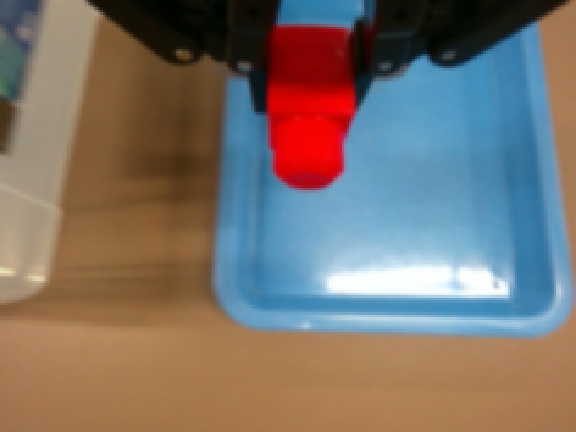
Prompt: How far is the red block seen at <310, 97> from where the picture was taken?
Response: Approximately 12.2 cm

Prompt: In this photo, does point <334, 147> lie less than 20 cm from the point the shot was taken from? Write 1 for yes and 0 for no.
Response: 1

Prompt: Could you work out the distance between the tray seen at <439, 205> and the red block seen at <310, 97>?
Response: Approximately 20.8 cm

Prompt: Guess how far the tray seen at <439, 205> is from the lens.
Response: Approximately 28.9 cm

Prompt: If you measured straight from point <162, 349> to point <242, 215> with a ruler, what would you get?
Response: Approximately 11.9 cm

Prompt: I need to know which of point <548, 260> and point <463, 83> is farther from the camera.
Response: Point <463, 83>

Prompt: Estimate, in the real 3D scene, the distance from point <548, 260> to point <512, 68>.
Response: Approximately 16.5 cm

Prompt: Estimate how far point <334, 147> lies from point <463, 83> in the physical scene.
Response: Approximately 25.5 cm

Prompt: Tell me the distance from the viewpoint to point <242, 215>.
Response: Approximately 27.3 cm

